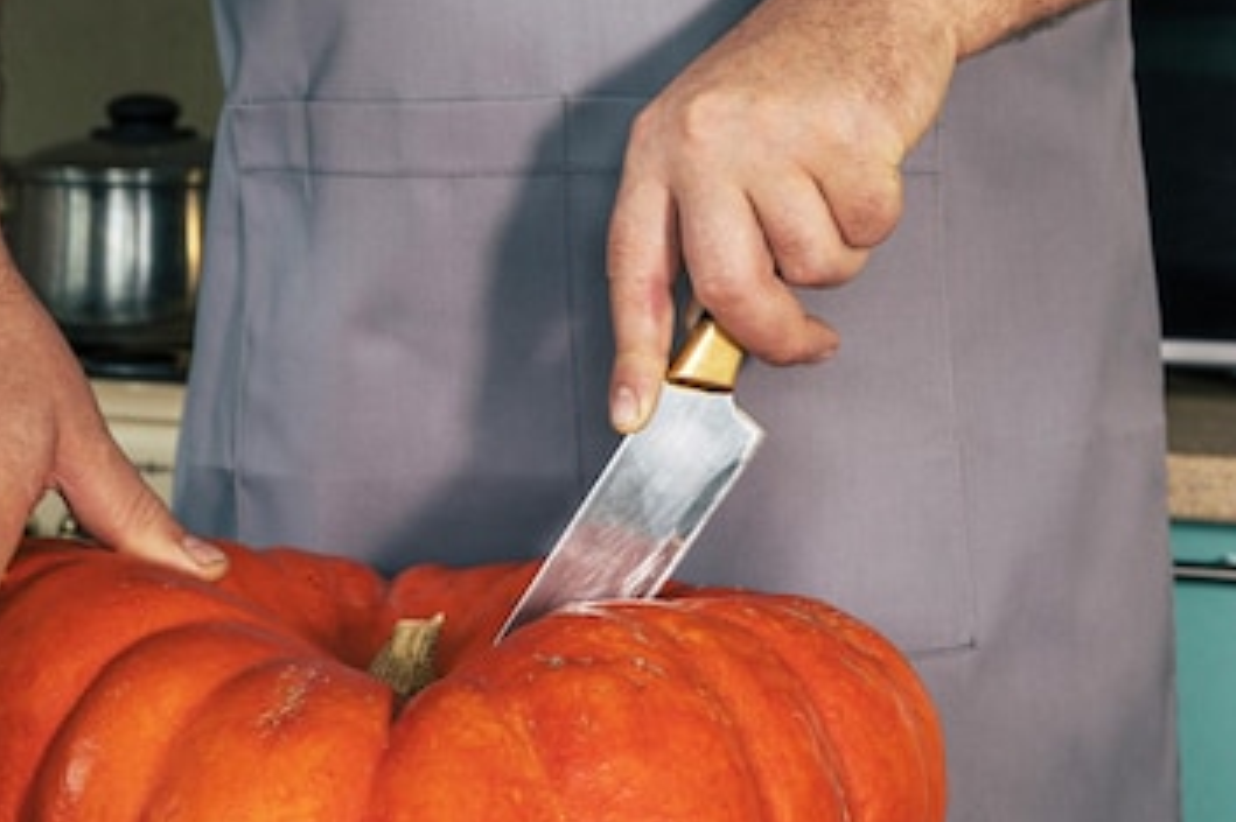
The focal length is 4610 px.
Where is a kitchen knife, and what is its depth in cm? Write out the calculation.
Position in the image: (653, 487)
Opposite edges: (502, 638), (744, 358)
Apparent span = sqrt((744 - 502)**2 + (638 - 358)**2) = 370 px
Physical span ~ 12.4 cm
Depth = focal length * physical span / apparent span = 4610 * 12.4 / 370 = 154.5 cm
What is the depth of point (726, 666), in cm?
142.7
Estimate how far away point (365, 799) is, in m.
1.375
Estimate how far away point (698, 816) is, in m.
1.384
